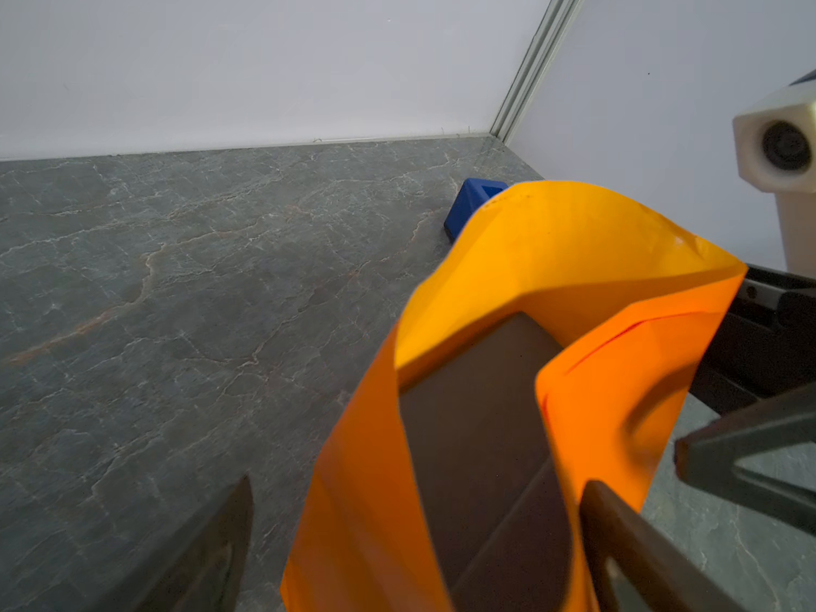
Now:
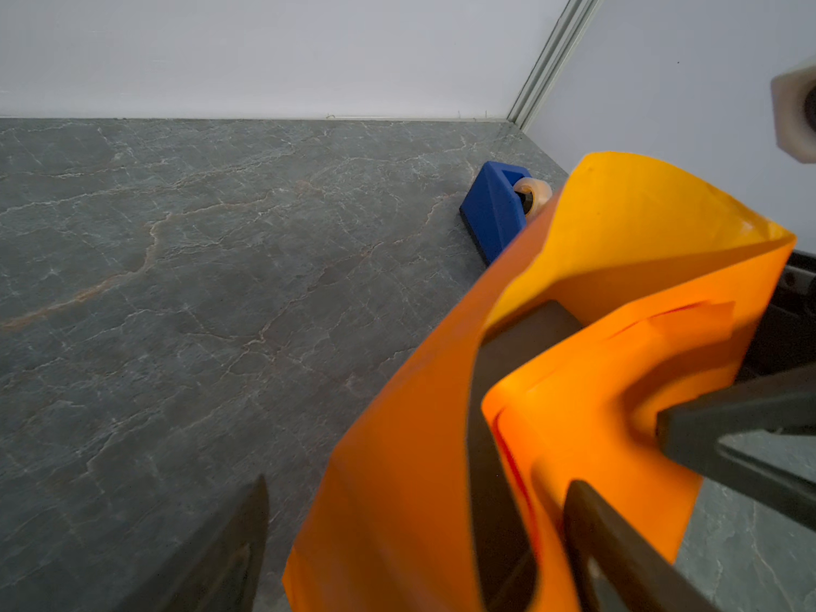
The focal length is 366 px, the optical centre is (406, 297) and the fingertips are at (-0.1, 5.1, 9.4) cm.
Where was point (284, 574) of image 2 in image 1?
[282, 584]
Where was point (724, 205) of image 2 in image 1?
[657, 223]
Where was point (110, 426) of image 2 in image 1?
[113, 451]
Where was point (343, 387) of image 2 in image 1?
[335, 402]
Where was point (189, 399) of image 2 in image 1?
[187, 422]
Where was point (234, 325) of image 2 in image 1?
[228, 348]
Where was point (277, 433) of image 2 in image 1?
[272, 450]
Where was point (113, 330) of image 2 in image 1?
[113, 359]
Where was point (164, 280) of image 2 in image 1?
[160, 309]
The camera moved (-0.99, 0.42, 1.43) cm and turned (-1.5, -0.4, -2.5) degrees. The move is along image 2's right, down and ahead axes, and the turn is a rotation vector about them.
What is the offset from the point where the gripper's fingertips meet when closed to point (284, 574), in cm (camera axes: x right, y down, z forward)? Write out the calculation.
Match in image 1: (282, 584)
Lens distortion: small, but non-square pixels can throw off triangulation
Depth by eye ≈ 17.7 cm
Right of the camera ≈ -5.9 cm
Down from the camera ≈ 12.6 cm
From the fingertips = (right, down, depth) − fingertips = (-5.9, 12.6, 17.7) − (-0.1, 5.1, 9.4) = (-5.8, 7.5, 8.3) cm
Would closing now pinch that exact spot? no
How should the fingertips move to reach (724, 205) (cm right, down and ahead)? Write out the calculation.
Match in image 1: (657, 223)
Lens distortion: small
Corrected for the turn = (657, 223) rotated by (1.5, 0.4, 2.5) degrees = (665, 224)
Parallax in x = 665 − 724 = -59 px
Pixels from centre = 665 − 406 = 259 px
Depth = (focal length × move right − pixels from centre × move ahead) / parallax = (366 × (-0.99) − 259 × 1.43) / (-59) = (-362.34 − 370.37) / (-59) = -732.71 / (-59) = 12.4 cm
Right of the camera ≈ 10.8 cm
Down from the camera ≈ -2.9 cm
From the fingertips = (right, down, depth) − fingertips = (10.8, -2.9, 12.4) − (-0.1, 5.1, 9.4) = (10.9, -8.0, 3.0) cm
Would closing now pinch that exact spot? no
